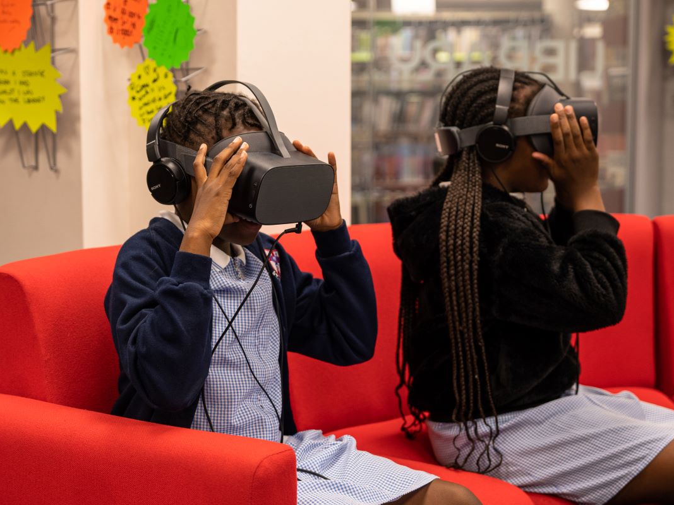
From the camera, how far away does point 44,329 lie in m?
1.33

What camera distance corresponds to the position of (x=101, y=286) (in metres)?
1.46

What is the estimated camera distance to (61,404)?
4.42 feet

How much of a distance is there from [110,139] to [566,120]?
1173mm

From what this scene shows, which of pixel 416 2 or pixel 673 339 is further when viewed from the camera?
pixel 416 2

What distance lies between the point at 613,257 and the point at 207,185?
29.1 inches

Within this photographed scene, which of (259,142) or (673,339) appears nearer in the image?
(259,142)

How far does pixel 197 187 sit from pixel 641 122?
3.22 meters

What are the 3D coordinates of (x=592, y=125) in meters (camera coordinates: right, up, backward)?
(0.49, 0.24, -1.57)

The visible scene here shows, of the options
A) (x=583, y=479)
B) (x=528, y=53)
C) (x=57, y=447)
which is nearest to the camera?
(x=57, y=447)

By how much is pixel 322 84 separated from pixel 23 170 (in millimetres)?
837

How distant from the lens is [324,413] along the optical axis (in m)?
1.79

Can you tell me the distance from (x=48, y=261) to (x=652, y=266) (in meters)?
1.51

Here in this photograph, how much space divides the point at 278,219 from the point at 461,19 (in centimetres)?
329

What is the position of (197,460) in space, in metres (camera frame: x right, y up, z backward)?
(-0.18, -0.26, -1.05)

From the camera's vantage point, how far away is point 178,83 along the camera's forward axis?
200cm

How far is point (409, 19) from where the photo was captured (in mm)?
4183

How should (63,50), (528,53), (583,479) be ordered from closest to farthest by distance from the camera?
(583,479)
(63,50)
(528,53)

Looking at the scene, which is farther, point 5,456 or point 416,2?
point 416,2

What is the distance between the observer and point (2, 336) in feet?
4.43

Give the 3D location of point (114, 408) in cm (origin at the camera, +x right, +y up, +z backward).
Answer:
(-35, -25, -132)

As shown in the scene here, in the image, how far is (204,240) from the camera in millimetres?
1172

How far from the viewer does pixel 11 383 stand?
134cm
